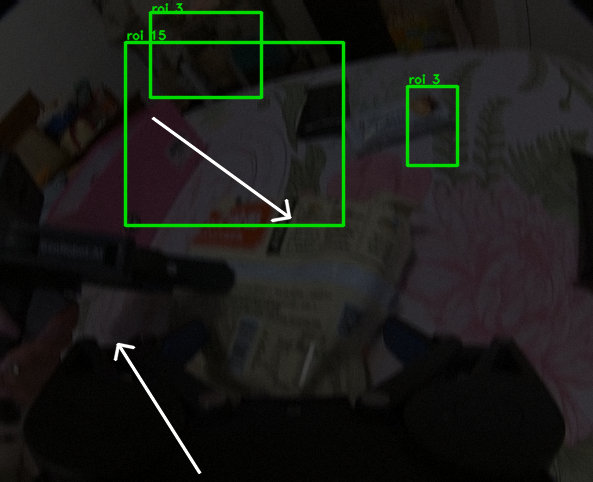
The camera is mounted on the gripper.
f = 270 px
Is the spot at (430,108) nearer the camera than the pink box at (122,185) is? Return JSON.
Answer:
{"result": true}
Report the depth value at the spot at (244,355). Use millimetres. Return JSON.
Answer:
{"result_mm": 132}
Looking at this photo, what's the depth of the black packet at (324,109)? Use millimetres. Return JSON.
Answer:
{"result_mm": 281}
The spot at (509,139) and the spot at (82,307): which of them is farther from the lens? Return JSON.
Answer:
{"result": "spot at (82,307)"}
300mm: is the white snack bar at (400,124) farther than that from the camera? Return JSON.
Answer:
{"result": false}
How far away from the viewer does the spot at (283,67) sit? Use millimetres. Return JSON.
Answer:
{"result_mm": 1255}
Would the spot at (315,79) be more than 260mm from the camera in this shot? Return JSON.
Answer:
{"result": true}
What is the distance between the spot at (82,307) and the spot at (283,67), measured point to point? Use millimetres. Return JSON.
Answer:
{"result_mm": 1474}
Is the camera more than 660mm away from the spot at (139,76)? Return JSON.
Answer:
{"result": true}
